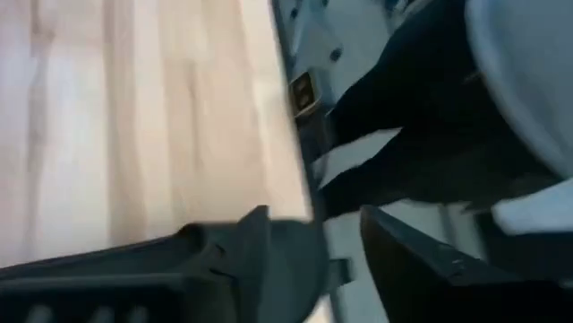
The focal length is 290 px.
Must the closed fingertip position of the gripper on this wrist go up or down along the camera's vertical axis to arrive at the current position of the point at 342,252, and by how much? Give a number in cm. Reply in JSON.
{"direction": "down", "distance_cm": 38.6}

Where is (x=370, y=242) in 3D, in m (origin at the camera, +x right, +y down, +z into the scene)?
(0.027, 0.026, 0.095)

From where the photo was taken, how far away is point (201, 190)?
0.25 metres

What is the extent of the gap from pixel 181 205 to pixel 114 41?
0.502ft

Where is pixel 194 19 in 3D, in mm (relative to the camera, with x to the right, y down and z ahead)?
(-98, -150, 298)

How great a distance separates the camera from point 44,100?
0.21 m

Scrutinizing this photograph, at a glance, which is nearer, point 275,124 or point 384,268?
point 384,268

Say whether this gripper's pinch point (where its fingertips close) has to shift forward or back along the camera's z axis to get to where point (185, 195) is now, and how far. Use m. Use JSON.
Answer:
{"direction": "forward", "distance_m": 0.134}

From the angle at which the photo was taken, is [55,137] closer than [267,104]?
Yes

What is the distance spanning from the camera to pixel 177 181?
0.24 metres

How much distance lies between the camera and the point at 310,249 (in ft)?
0.82

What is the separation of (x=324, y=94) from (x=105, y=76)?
0.653 ft

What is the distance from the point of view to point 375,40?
6.670 feet

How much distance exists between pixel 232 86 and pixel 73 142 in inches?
5.80

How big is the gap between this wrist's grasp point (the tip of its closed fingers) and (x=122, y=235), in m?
0.17

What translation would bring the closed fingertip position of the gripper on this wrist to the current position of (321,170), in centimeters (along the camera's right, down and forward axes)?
(2.7, -1.2, 21.4)

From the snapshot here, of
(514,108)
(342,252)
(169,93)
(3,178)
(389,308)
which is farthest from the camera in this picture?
(342,252)

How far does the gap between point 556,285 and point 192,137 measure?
257 mm

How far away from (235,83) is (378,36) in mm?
2080

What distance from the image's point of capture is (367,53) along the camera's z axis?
6.356ft

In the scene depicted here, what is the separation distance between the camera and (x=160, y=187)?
0.23 meters

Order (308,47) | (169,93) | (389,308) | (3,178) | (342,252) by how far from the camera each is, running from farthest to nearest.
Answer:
(308,47)
(342,252)
(169,93)
(3,178)
(389,308)

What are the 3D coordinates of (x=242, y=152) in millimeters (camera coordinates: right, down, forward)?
(-45, -11, 283)

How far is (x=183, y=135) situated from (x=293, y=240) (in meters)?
0.13

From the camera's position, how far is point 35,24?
0.723 feet

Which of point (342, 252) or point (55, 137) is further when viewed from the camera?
point (342, 252)

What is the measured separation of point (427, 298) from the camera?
0.213 feet
